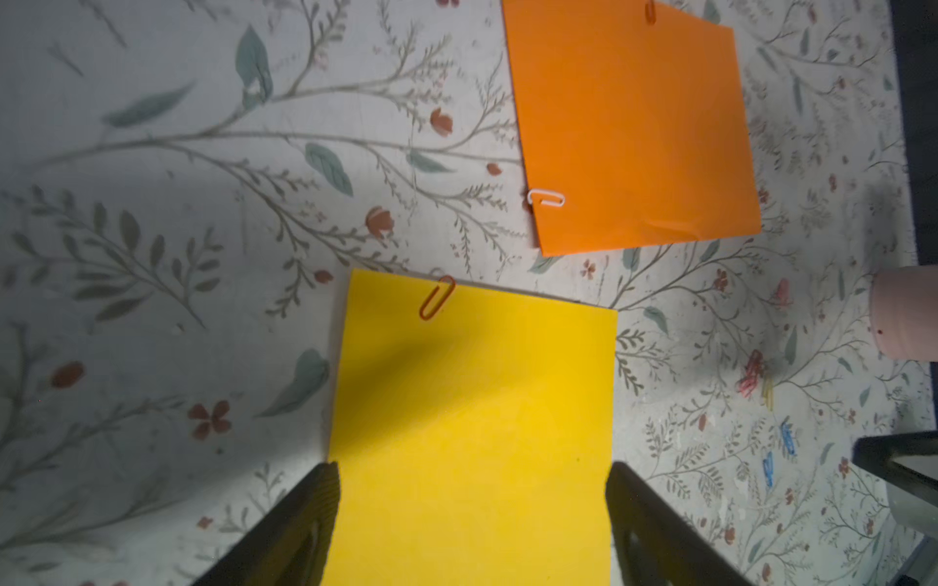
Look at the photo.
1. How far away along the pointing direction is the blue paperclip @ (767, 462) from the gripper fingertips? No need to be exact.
Approximately 0.11 metres
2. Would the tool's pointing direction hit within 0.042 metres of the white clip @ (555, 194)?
No
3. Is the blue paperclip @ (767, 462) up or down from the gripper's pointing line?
Down
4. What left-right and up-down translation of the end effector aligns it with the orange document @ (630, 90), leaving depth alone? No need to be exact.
Right 0.10 metres / up 0.10 metres
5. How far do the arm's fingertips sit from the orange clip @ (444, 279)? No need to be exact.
Approximately 0.08 metres
